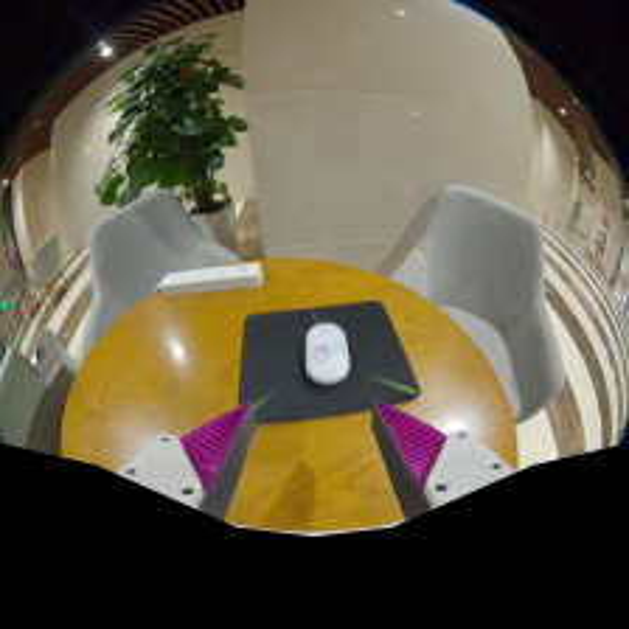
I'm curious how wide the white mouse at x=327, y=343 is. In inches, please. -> approximately 2 in
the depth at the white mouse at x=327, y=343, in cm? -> approximately 34 cm
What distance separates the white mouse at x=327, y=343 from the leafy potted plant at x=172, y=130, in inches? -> approximately 55 in
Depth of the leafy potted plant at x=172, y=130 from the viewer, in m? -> approximately 0.85 m
